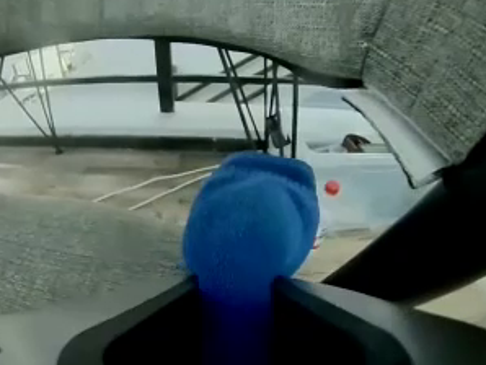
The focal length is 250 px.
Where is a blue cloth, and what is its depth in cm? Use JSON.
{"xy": [251, 228], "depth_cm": 10.6}
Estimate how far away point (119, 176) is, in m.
0.817
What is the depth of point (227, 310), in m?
0.087
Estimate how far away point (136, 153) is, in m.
0.920
